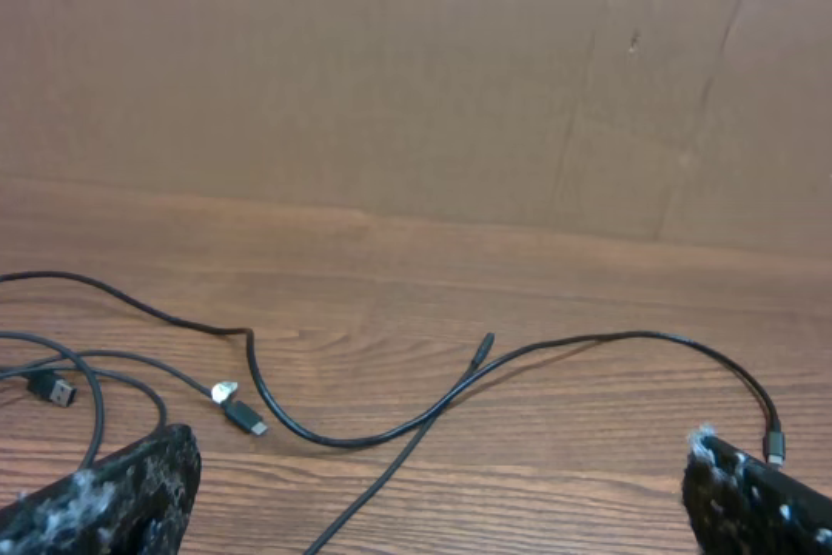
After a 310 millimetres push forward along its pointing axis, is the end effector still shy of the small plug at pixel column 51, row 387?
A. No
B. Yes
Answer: A.
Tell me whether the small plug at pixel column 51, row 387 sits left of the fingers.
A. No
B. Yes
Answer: B.
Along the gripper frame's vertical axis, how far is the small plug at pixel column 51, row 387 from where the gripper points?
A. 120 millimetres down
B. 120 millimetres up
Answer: A.
